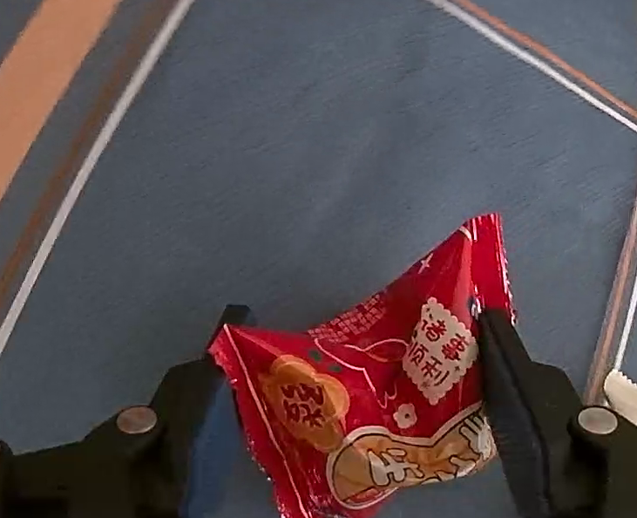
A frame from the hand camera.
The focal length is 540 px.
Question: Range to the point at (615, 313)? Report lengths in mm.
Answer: 191mm

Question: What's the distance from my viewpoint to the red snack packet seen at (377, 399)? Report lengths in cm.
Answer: 10.8cm

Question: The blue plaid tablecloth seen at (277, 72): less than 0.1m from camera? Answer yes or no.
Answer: no

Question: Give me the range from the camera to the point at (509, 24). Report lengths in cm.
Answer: 19.9cm

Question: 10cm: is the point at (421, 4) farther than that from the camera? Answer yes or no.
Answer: yes

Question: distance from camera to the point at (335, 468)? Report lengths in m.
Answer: 0.106m

